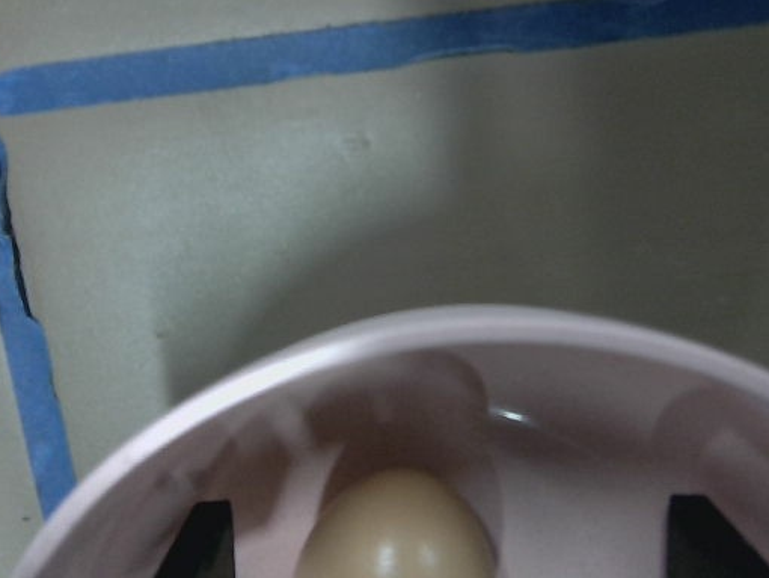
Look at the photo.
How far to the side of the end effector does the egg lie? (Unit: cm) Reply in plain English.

My estimate is 1.1 cm left.

